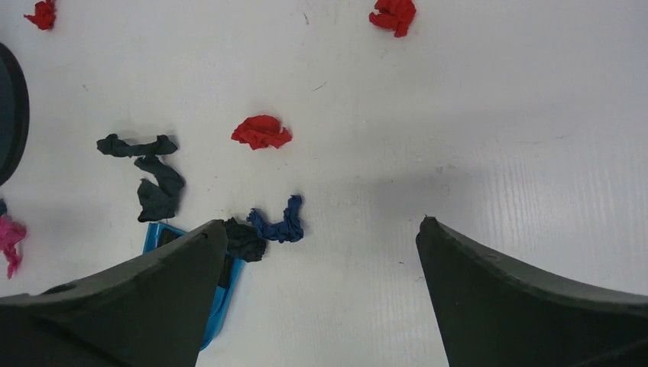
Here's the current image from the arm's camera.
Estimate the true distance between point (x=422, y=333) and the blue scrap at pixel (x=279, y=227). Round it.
A straight line from point (x=422, y=333) to the blue scrap at pixel (x=279, y=227) would be 16 centimeters long.

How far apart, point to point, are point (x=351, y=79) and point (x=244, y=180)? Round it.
The straight-line distance between point (x=351, y=79) and point (x=244, y=180) is 15 centimeters.

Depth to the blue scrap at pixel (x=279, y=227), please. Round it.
The camera is separated from the blue scrap at pixel (x=279, y=227) by 32 centimeters.

